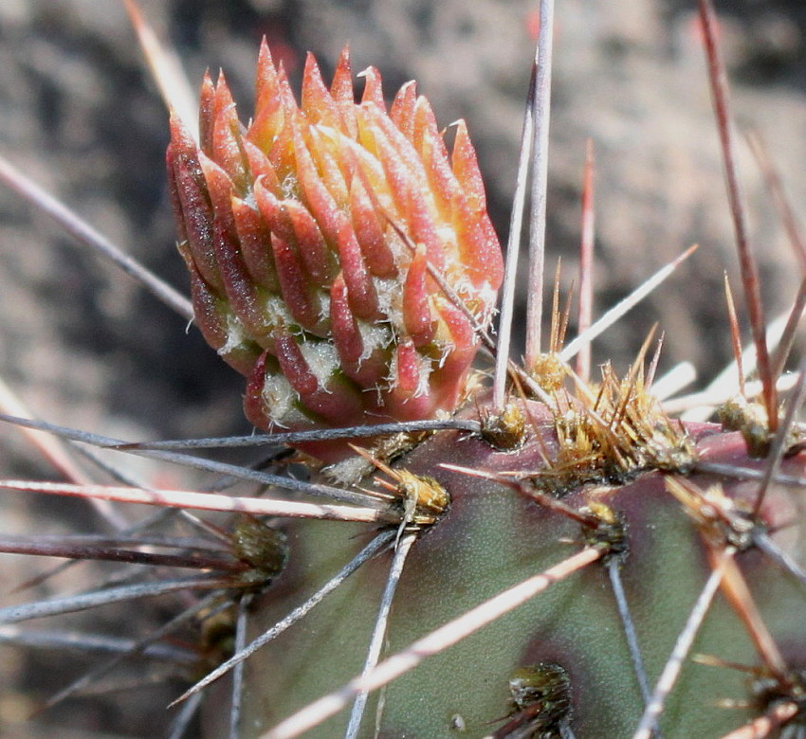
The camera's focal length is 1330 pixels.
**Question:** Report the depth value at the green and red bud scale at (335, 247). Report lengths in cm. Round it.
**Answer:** The camera is 10 cm from the green and red bud scale at (335, 247).

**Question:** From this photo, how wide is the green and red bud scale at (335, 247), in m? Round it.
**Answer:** The green and red bud scale at (335, 247): about 0.02 m.

